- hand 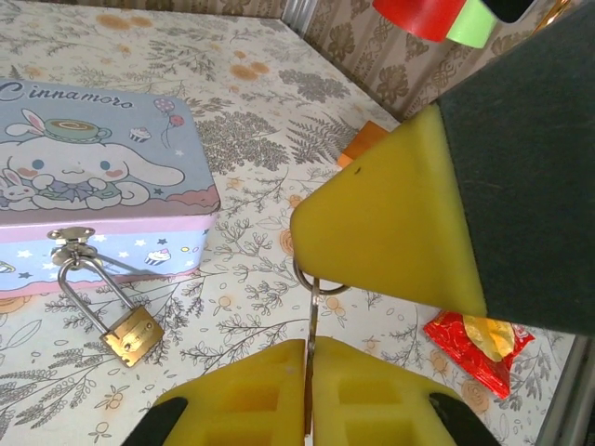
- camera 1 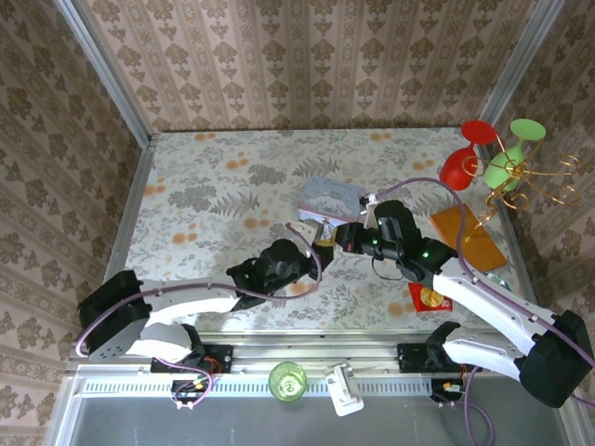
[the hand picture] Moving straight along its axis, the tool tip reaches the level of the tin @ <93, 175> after 13.9 centimetres.
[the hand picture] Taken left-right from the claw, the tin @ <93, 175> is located 12.8 centimetres left.
